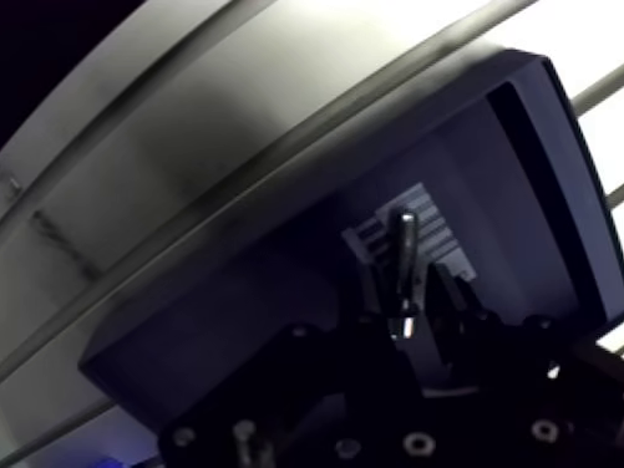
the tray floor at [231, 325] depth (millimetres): 197
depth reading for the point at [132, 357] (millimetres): 199
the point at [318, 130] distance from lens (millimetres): 172
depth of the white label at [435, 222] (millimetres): 178
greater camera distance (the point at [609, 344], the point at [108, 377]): point at [609, 344]
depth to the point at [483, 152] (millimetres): 166
